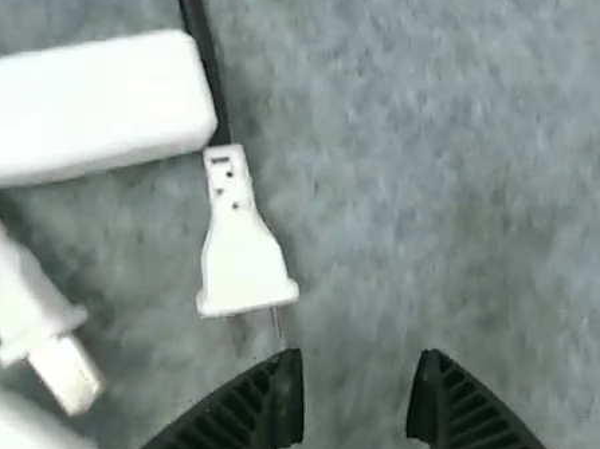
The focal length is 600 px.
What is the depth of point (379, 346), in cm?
17.6
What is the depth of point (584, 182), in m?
0.199
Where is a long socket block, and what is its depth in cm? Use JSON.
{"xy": [67, 101], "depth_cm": 11.7}
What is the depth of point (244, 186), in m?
0.149
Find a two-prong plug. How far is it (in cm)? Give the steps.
Position in the image: (242, 255)
Edge pixels: (215, 146), (250, 310)
Span in the image = sqrt((250 - 215)**2 + (310 - 146)**2) = 168 px
Actual span ~ 4.1 cm
Depth = focal length * actual span / span in the image = 600 * 4.1 / 168 = 14.6 cm
